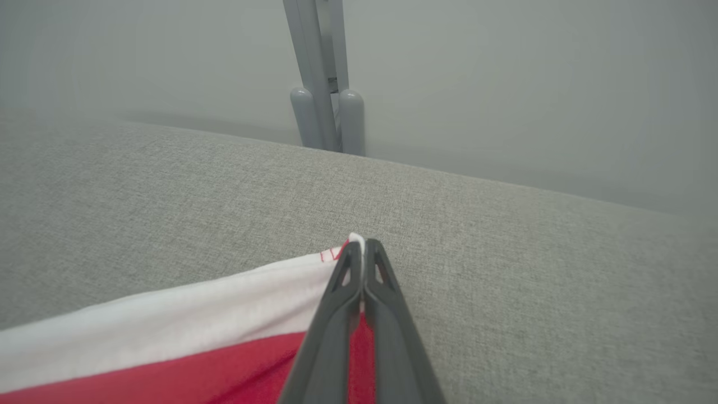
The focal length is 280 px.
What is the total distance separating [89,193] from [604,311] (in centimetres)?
28.2

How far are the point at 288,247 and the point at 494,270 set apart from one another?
0.098 meters

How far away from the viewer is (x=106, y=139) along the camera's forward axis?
0.203 metres

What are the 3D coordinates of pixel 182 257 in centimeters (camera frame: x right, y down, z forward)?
(-8.7, 1.7, 13.6)

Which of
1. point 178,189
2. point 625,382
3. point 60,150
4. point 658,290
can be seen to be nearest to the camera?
point 625,382

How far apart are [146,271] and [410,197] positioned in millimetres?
139

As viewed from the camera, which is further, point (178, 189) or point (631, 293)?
point (178, 189)

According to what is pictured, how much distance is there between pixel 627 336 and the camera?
10.6 centimetres

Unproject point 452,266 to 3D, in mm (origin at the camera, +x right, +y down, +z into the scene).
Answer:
(43, 19, 127)

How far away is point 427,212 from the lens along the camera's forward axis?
0.483 feet

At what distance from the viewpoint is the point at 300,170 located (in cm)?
17.2

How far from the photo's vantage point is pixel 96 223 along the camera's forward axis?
0.152m

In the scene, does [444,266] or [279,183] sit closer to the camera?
[444,266]

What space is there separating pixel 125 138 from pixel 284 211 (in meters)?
0.155

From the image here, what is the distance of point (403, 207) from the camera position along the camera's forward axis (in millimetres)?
150

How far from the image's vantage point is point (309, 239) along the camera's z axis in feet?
0.454

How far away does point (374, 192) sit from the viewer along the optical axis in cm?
15.8

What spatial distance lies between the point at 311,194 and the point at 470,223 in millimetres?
88

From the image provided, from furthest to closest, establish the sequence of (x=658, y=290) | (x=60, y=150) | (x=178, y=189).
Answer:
(x=60, y=150) > (x=178, y=189) > (x=658, y=290)

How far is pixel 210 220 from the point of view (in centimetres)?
14.9

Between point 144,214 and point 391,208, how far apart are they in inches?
5.46

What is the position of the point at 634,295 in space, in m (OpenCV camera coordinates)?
(0.121, 0.031, 0.116)

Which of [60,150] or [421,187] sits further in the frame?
[60,150]
